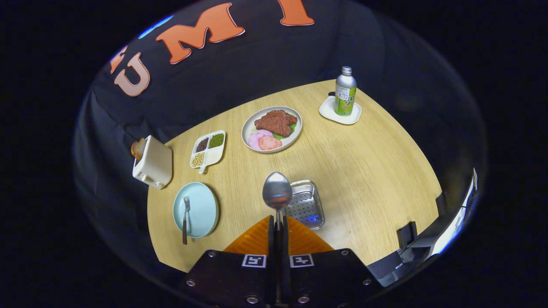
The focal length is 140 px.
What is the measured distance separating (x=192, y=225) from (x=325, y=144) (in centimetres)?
49.2

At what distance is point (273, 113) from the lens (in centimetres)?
46.6

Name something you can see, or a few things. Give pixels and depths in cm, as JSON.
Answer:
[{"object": "spoon", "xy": [277, 192], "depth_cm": 15.0}]

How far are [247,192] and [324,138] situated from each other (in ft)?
0.901

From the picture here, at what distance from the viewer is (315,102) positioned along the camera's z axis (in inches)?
19.30

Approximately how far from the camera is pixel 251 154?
1.422ft

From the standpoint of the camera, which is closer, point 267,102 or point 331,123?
point 331,123

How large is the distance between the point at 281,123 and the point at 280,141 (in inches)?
2.60

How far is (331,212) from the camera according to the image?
27.3cm

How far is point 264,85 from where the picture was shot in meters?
0.613

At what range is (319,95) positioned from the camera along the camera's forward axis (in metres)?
0.508

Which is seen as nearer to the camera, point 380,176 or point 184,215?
point 380,176

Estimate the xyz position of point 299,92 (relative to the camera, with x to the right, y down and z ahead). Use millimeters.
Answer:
(110, -309, 555)

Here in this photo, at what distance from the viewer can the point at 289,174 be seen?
1.174 feet

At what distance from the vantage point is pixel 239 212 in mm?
340

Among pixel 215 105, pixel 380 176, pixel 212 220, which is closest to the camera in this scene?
pixel 380 176

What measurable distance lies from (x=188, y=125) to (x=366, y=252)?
3.398ft

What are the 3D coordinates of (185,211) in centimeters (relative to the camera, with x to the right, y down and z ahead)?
(-29.5, 21.3, 36.5)
